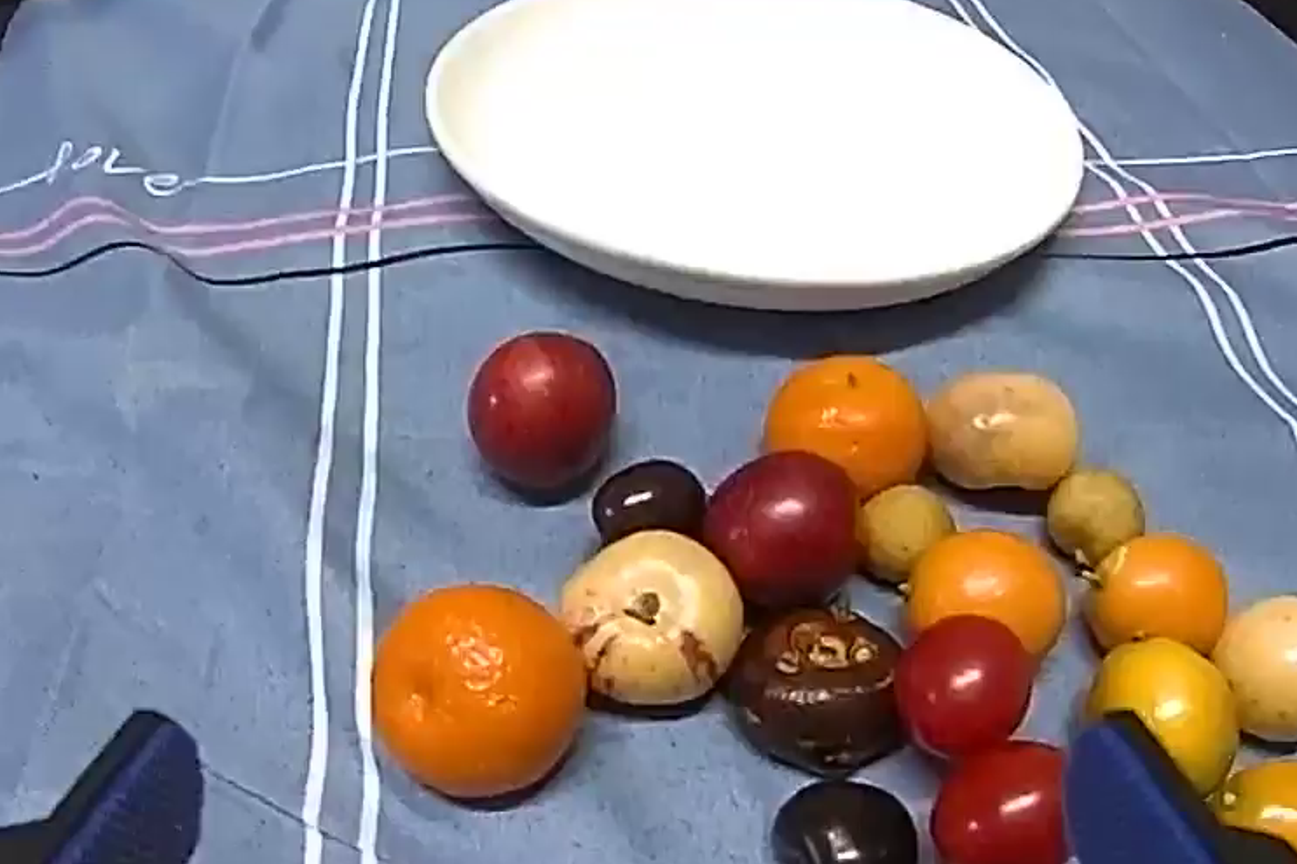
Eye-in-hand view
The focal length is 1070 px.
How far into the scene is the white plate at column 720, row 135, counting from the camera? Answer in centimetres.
around 42.7 cm

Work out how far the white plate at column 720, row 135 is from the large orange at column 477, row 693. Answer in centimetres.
around 28.4 cm

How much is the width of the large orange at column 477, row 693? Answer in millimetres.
around 45 mm

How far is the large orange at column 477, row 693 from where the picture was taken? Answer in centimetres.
around 21.0 cm

